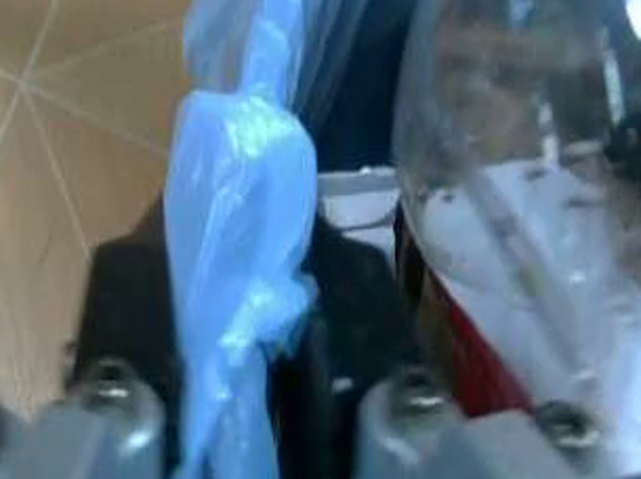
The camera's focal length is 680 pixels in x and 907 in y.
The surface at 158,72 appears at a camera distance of forty centimetres.
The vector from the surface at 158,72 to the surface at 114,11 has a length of four centimetres.
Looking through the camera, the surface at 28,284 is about thirty-three centimetres away.
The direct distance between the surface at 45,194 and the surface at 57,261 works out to three centimetres.
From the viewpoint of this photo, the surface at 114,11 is forty centimetres away.
